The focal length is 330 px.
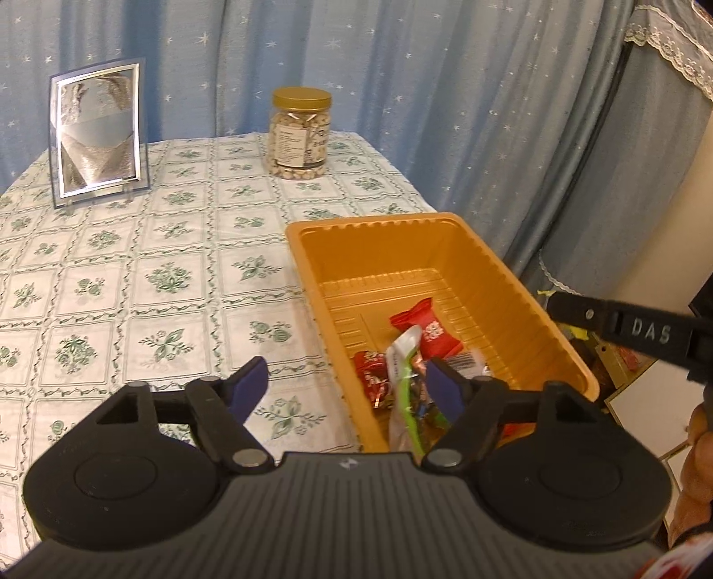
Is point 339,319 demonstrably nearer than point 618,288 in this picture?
Yes

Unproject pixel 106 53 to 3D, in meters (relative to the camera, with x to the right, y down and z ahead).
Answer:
(-0.515, -0.488, 0.435)

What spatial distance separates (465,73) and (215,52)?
0.621 metres

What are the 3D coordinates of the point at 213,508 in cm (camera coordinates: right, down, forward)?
(-2.3, 3.9, 4.4)

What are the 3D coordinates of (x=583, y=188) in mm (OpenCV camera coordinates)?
(857, -339, 954)

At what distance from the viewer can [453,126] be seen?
820 millimetres

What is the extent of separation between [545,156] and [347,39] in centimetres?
82.8

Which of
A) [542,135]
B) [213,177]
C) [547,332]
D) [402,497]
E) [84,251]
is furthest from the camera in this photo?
[542,135]

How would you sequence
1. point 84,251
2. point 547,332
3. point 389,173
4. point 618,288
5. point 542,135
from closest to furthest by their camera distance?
point 547,332, point 84,251, point 389,173, point 542,135, point 618,288

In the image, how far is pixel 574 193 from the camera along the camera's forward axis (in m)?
1.005

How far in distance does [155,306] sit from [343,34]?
666 millimetres

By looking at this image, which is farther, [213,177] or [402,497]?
[213,177]

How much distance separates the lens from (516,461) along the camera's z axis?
0.178 ft

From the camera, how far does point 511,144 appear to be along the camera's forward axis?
102.8cm

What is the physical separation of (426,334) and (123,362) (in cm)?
28.0

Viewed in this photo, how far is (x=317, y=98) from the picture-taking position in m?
0.454

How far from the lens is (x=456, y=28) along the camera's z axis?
66.2 cm

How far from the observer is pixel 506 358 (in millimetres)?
311

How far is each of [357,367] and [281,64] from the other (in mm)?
705

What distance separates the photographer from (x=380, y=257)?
37.2cm

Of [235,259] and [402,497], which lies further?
[235,259]

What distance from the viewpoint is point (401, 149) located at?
3.036ft

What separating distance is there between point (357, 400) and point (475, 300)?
213 mm
